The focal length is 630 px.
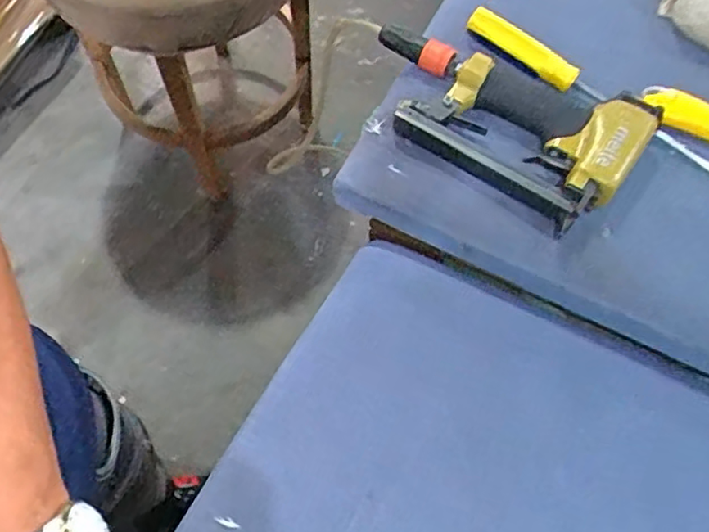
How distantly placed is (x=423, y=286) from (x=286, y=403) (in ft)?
0.511

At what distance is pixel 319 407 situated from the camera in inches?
20.59

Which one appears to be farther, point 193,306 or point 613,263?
point 193,306

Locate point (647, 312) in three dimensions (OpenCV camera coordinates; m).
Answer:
(0.236, 0.037, 0.506)

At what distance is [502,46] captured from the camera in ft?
1.915

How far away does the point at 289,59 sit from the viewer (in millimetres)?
1423

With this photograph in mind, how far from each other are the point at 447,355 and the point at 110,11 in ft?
2.535

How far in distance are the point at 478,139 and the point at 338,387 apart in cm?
24.6

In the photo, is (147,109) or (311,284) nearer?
(311,284)

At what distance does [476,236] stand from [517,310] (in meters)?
0.073

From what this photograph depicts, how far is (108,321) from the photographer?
52.75 inches

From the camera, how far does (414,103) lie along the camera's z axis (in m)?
0.546

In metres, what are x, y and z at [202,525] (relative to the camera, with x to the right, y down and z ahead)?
(-0.114, 0.195, 0.471)

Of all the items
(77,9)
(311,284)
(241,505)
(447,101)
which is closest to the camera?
(241,505)

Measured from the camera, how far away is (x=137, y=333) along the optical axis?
133.0 centimetres

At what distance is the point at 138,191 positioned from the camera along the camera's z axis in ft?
4.550

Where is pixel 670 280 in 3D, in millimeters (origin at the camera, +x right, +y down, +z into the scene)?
(259, 12, 513)

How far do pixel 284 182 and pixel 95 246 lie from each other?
442 mm

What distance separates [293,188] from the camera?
57.24 inches

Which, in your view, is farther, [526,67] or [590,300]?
[526,67]

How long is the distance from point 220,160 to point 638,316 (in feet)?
3.319

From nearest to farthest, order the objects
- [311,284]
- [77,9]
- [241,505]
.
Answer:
[241,505], [77,9], [311,284]

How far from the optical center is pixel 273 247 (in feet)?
4.586
